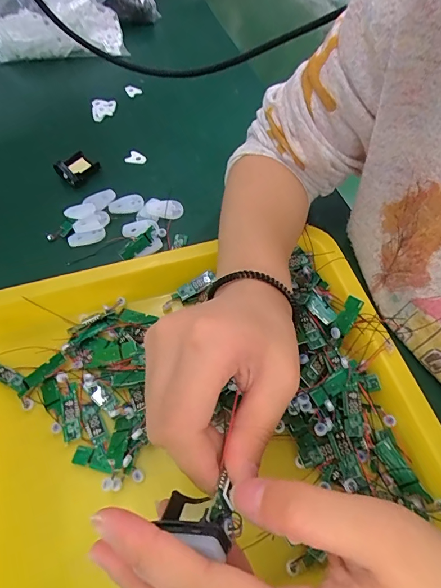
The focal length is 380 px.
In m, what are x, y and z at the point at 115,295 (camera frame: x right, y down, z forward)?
(-0.090, 0.001, 0.326)

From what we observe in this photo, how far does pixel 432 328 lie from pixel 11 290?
323 mm

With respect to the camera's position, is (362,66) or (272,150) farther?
(272,150)

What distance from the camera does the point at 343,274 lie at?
1.009 feet

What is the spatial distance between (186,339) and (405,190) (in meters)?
0.20

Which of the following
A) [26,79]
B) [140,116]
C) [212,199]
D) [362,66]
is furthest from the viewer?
[26,79]

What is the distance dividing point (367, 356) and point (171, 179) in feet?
0.90

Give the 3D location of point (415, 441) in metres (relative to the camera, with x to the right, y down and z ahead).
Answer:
(0.128, 0.097, 0.251)

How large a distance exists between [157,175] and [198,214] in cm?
7.7

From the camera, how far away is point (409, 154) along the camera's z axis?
246 millimetres

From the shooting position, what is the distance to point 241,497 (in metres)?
0.14

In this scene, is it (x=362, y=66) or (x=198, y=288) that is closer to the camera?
(x=362, y=66)

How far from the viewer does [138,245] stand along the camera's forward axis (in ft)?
1.18

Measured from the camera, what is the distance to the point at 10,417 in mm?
290

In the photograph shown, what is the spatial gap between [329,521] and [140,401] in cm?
17.9

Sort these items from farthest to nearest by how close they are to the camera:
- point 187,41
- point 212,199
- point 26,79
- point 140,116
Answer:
point 187,41 → point 26,79 → point 140,116 → point 212,199

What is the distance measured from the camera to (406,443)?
254 mm

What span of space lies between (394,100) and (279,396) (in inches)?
7.31

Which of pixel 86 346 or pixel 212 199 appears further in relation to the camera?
pixel 212 199

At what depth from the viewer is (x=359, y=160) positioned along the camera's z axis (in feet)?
0.96

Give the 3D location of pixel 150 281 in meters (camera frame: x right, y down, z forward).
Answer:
(-0.060, -0.010, 0.325)

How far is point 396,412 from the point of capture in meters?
0.26

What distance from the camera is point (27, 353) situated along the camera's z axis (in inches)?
11.91
